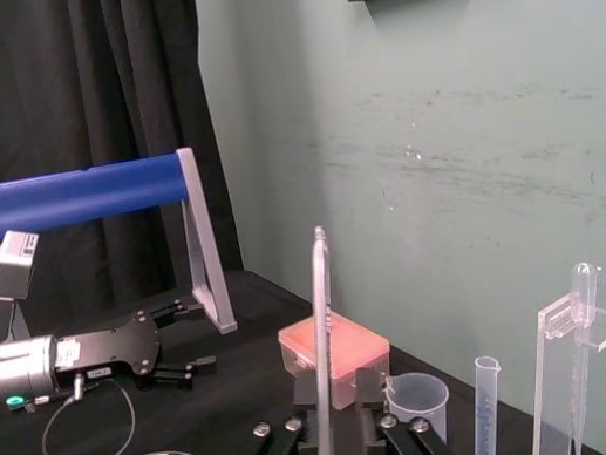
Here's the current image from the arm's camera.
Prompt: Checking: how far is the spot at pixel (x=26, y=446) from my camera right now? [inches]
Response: roughly 20.5 inches

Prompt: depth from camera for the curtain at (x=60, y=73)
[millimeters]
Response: roughly 1115 millimeters

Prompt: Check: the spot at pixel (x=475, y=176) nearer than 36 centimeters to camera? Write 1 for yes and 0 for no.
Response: 0

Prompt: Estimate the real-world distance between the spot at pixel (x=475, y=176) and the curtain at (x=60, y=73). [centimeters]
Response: roughly 98.8 centimeters

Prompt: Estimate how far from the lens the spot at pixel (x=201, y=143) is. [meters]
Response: roughly 1.021 meters

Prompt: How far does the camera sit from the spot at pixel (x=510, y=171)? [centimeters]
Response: roughly 69.9 centimeters

